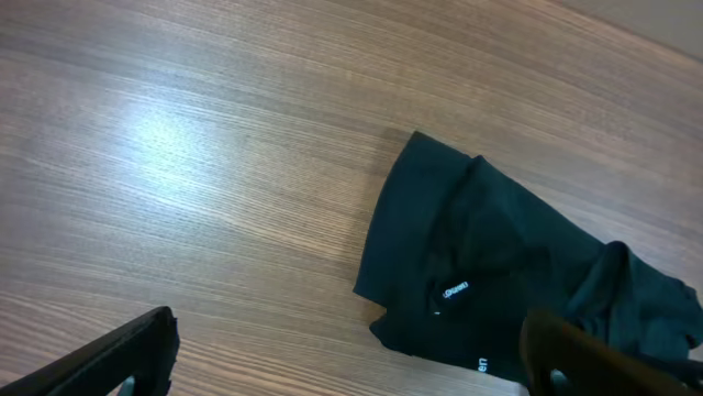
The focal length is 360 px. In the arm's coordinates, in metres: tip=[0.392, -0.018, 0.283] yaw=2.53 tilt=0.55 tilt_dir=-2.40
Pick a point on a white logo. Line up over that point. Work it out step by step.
White logo: pixel (450, 292)
Spot straight below the gripper: (315, 251)
Gap right in the image ≈ 0.142 m
Gap up in the image ≈ -0.041 m
Image right, in the arm's axes = (cos(yaw), sin(yaw)) = (cos(2.53), sin(2.53)) = (-0.819, 0.574)
Image up, in the arm's axes = (-sin(yaw), cos(yaw)) = (-0.574, -0.819)
Move = gap right × image right + gap up × image up = 0.142 × (-0.819, 0.574) + (-0.041) × (-0.574, -0.819) = (-0.093, 0.115) m
Goal = tip + move = (0.392, -0.018) + (-0.093, 0.115) = (0.299, 0.097) m
Distance to move = √((-0.093)² + 0.115²) = 0.148 m
Lined up to begin with (within 0.02 m)? 0.148 ≥ 0.02, so no
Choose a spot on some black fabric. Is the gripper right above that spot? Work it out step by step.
Black fabric: pixel (465, 229)
Spot straight below the gripper: (315, 251)
Gap right in the image ≈ 0.157 m
Gap up in the image ≈ 0.025 m
Image right, in the arm's axes = (cos(yaw), sin(yaw)) = (cos(2.53), sin(2.53)) = (-0.819, 0.574)
Image up, in the arm's axes = (-sin(yaw), cos(yaw)) = (-0.574, -0.819)
Move = gap right × image right + gap up × image up = 0.157 × (-0.819, 0.574) + 0.025 × (-0.574, -0.819) = (-0.143, 0.070) m
Goal = tip + move = (0.392, -0.018) + (-0.143, 0.070) = (0.249, 0.052) m
Distance to move = √((-0.143)² + 0.070²) = 0.159 m
Lined up (within 0.02 m)? 0.159 ≥ 0.02, so no
